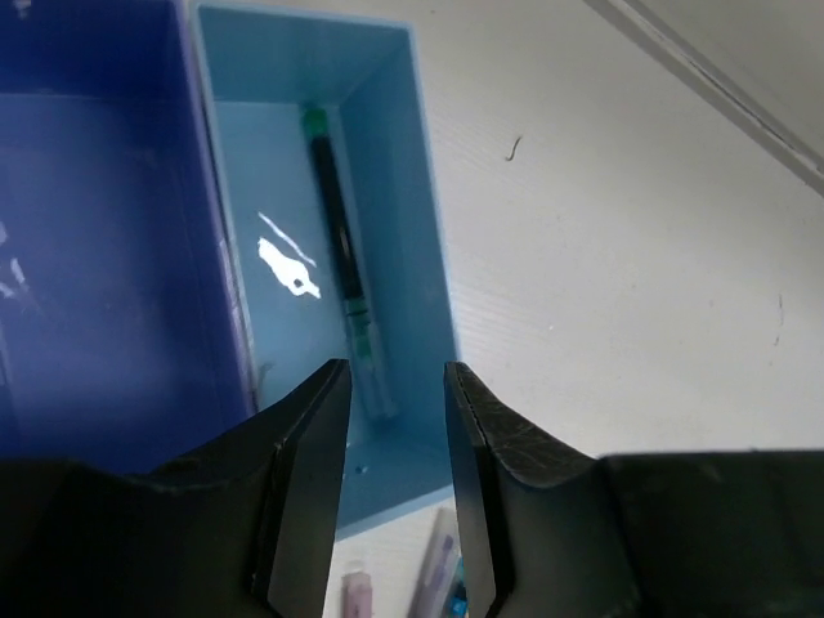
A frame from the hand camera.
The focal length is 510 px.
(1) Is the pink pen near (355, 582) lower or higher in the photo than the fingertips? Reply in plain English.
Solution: In the photo, the pink pen near (355, 582) appears lower than the fingertips.
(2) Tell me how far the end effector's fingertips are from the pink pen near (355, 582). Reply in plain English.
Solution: 0.140 m in a straight line.
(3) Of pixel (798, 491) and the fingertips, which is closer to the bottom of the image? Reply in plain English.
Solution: Pixel (798, 491) is nearer the bottom of the image than the fingertips.
